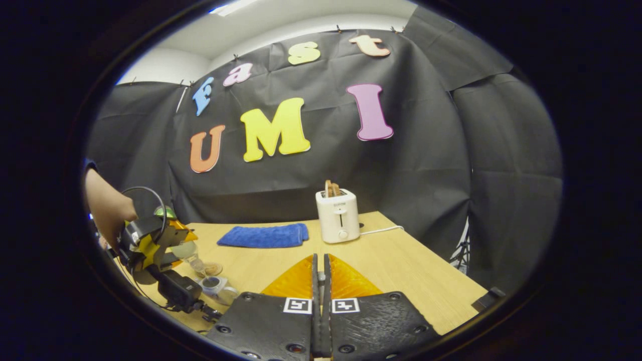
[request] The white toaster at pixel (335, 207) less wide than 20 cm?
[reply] Yes
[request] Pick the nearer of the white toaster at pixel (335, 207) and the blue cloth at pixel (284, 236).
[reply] The white toaster
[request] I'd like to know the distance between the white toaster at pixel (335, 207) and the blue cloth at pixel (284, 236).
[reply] 23.8 cm
